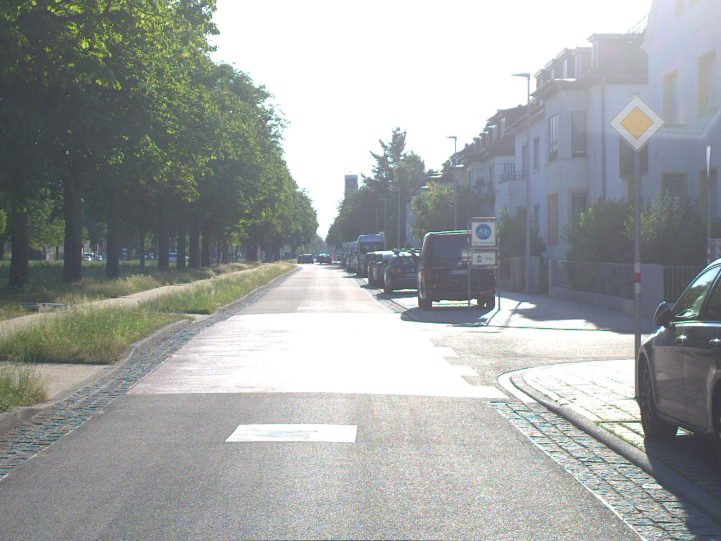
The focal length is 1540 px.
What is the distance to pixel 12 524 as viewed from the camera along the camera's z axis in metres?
8.21

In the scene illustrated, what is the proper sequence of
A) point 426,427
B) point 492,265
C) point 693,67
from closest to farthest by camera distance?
1. point 426,427
2. point 492,265
3. point 693,67

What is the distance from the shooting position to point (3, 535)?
7.88 meters

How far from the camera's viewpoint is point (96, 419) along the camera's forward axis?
13618 mm

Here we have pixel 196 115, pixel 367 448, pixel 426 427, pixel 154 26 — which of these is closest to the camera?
pixel 367 448

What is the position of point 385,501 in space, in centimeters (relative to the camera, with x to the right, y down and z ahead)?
(15, 133, 895)

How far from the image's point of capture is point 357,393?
1611 cm

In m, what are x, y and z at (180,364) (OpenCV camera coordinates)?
(-2.32, 1.21, 19.86)

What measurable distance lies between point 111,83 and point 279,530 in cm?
3536

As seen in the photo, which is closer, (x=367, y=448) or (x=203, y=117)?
(x=367, y=448)

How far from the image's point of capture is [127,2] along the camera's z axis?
110 ft

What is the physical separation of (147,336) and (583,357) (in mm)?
6571

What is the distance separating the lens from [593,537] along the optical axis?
316 inches

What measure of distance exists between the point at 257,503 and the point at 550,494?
72.6 inches

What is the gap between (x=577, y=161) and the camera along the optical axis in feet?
185

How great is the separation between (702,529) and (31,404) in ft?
24.1

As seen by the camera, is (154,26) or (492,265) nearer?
(154,26)

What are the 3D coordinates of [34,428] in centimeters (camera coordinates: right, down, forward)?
(-275, 132, 1300)

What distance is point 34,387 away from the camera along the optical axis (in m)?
14.6

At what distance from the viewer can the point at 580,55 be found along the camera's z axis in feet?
216

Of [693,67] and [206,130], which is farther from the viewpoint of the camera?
[206,130]

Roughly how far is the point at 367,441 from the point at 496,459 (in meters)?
1.32

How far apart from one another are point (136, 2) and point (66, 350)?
15.6 metres
